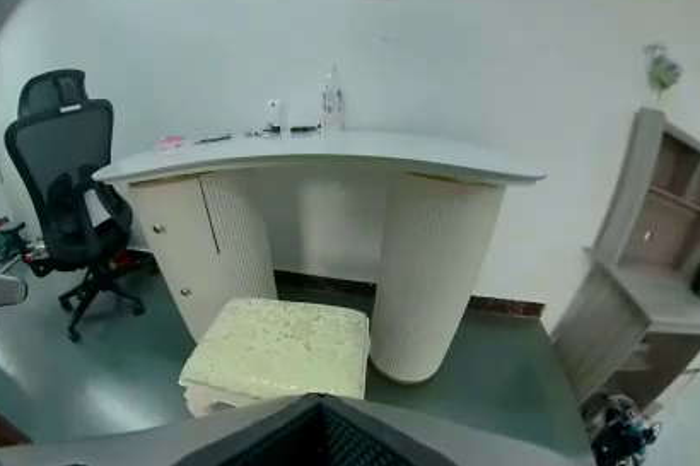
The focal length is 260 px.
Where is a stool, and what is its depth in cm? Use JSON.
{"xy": [262, 350], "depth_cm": 47.3}
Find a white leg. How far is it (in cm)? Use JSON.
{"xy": [441, 222], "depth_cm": 51.8}
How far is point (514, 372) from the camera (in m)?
0.866
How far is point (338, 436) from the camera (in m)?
0.091
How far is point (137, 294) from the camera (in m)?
1.249
